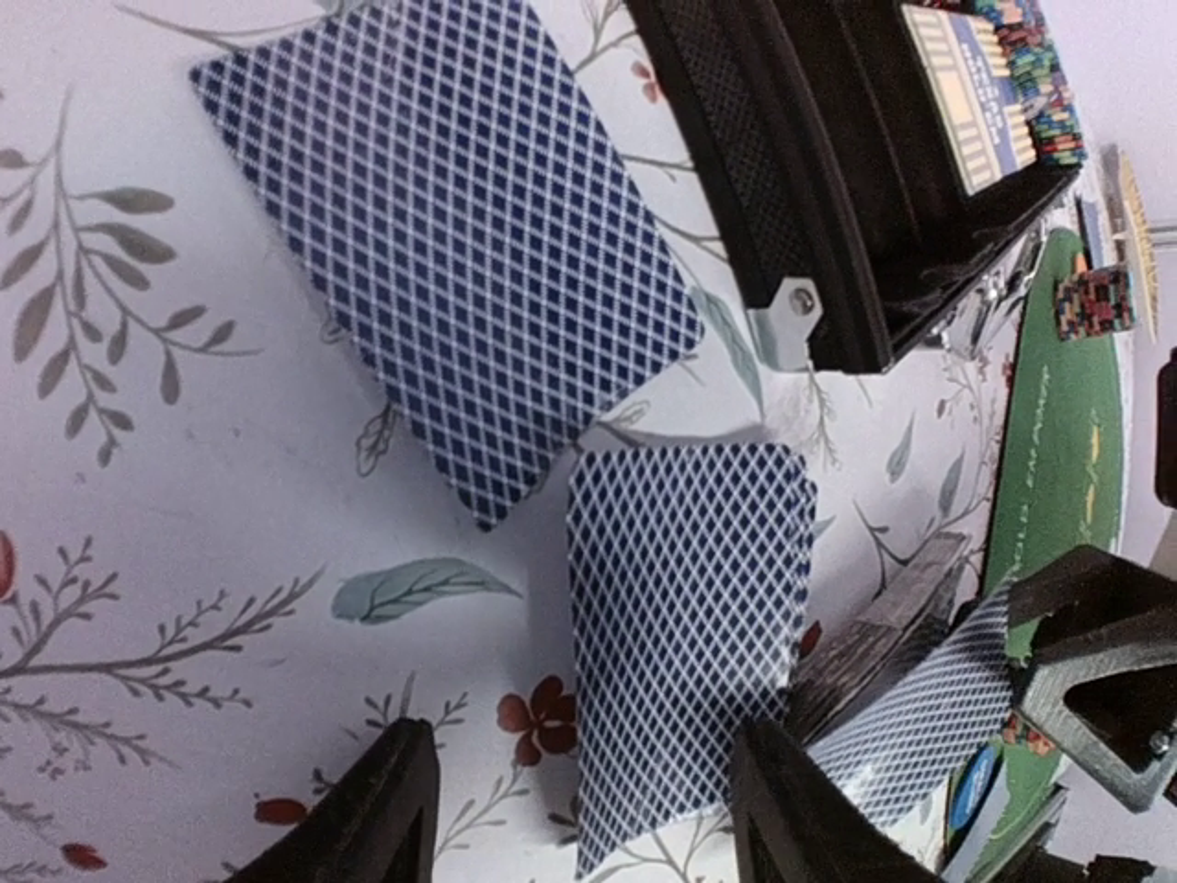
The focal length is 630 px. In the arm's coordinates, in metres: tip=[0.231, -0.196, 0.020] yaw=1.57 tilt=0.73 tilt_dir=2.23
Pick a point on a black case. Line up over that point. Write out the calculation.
Black case: pixel (802, 102)
Where the gripper would land: (532, 712)
Offset right in the image: about 0.037 m
Offset up in the image: about 0.111 m
Image right, in the arm's axes = (cos(yaw), sin(yaw)) = (cos(1.57), sin(1.57)) = (0.001, 1.000)
Image up, in the arm's axes = (-sin(yaw), cos(yaw)) = (-1.000, 0.001)
Move = offset right * image right + offset up * image up = 0.037 * (0.001, 1.000) + 0.111 * (-1.000, 0.001) = (-0.111, 0.037) m
Goal = tip + move = (0.231, -0.196) + (-0.111, 0.037) = (0.120, -0.159) m
Distance to move = sqrt((-0.111)^2 + 0.037^2) = 0.117 m
Already lined up (within 0.02 m)? 0.117 >= 0.02, so no
